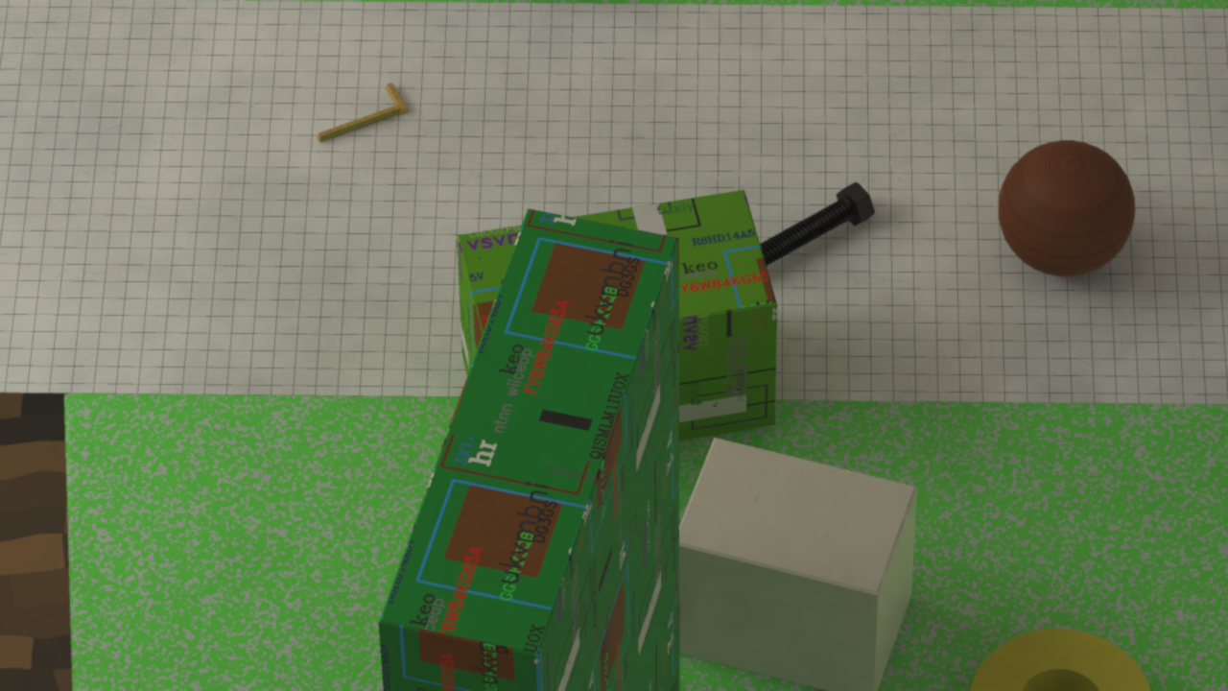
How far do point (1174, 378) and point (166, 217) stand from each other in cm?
42.8

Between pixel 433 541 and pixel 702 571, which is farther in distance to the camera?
pixel 702 571

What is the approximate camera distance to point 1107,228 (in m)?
2.246

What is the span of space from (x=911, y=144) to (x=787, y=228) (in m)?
0.079

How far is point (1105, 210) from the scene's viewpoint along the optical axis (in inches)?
88.33

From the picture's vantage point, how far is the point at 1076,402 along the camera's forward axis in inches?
88.18

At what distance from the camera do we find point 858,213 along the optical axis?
2.291m

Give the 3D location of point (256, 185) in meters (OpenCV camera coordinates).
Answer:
(-0.151, -0.068, 2.318)

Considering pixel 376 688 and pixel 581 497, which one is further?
pixel 376 688

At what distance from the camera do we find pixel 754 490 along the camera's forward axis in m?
2.122

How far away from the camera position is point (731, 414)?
7.289 ft

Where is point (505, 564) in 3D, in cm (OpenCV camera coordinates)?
(-3.6, 7.3, 183.3)

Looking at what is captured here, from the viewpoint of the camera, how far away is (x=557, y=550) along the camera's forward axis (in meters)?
1.836

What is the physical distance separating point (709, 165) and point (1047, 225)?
0.528 ft

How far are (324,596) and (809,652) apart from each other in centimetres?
19.8

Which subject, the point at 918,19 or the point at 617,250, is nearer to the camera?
the point at 617,250

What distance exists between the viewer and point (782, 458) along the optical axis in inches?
83.94
